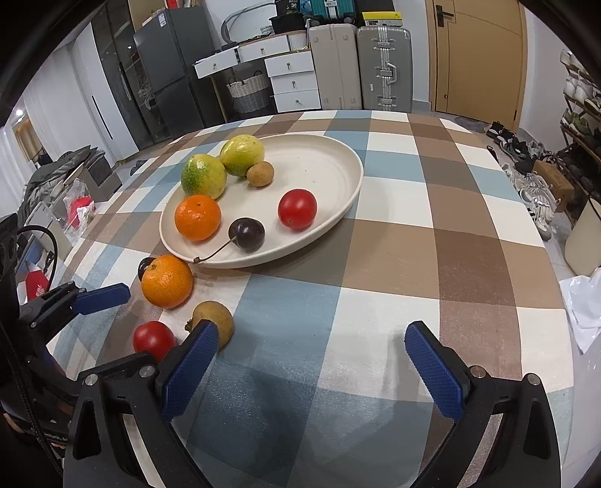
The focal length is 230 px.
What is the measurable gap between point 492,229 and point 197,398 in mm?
258

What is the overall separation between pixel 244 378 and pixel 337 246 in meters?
0.11

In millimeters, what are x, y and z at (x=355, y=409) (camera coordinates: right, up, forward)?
(23, -78, 100)

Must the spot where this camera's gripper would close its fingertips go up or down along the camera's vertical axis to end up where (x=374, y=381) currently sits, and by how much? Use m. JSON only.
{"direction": "down", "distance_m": 0.028}

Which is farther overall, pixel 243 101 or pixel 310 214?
pixel 243 101

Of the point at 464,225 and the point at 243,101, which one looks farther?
the point at 243,101

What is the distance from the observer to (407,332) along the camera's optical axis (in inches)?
4.22

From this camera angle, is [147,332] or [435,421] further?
[147,332]

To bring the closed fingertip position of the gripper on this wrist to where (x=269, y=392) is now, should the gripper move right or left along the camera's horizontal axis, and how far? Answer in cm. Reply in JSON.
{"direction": "left", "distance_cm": 2.5}

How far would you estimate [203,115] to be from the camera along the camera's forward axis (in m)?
1.56

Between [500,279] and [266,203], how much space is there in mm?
209

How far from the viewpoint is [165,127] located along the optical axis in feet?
5.77

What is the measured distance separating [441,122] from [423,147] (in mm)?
146

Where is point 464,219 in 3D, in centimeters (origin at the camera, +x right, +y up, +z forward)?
(13.2, 3.5, 16.7)

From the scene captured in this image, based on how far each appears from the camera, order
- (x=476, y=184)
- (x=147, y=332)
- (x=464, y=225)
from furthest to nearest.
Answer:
(x=476, y=184), (x=464, y=225), (x=147, y=332)

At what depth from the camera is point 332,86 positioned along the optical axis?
4.021 feet

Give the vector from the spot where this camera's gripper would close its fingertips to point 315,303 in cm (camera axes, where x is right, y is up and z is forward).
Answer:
(0.1, 1.0, 1.4)

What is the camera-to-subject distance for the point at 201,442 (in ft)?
0.31

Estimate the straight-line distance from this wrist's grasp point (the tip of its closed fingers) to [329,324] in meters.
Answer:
0.01

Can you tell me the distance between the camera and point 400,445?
83mm

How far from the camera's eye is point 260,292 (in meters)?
0.15

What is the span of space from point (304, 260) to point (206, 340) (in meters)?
0.09

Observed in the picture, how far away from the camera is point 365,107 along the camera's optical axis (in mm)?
1297

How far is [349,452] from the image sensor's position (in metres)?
0.09

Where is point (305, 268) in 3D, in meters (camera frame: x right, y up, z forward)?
(-0.005, -0.006, 0.160)

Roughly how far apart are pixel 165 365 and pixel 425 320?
0.445 feet

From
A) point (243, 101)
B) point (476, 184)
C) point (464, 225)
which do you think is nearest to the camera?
point (464, 225)
